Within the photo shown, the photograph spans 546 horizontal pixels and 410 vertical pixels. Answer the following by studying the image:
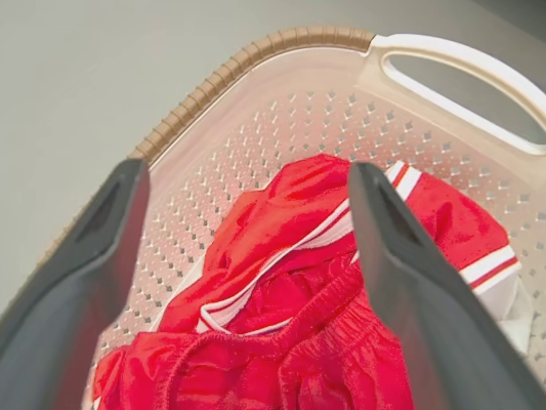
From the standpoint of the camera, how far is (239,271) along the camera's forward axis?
321 millimetres

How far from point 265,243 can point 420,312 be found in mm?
246

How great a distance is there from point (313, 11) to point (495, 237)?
0.913 ft

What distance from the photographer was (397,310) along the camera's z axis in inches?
3.39

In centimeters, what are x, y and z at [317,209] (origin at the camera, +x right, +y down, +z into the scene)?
(2.8, 0.2, 32.5)

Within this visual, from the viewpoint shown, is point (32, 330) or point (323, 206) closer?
point (32, 330)

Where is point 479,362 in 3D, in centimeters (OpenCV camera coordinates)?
(2.7, 2.0, 6.9)

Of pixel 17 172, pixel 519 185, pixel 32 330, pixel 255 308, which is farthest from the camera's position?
pixel 17 172

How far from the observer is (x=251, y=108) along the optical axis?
297mm

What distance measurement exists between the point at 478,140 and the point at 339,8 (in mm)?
238

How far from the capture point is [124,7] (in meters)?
0.458

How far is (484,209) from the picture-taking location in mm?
285

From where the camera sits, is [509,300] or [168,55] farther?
[168,55]

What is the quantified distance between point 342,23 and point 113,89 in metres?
0.218

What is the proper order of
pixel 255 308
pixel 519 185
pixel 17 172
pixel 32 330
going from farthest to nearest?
1. pixel 17 172
2. pixel 255 308
3. pixel 519 185
4. pixel 32 330

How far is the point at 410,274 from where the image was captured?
8.3cm

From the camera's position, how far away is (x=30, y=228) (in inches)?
15.36

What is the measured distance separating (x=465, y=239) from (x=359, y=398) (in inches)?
4.03

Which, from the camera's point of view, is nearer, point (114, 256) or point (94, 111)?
point (114, 256)

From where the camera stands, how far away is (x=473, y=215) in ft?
0.926

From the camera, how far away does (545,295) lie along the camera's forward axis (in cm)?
29.6

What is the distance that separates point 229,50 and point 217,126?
0.187 meters

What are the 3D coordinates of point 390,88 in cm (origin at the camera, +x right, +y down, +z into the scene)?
(6.8, -6.7, 28.9)
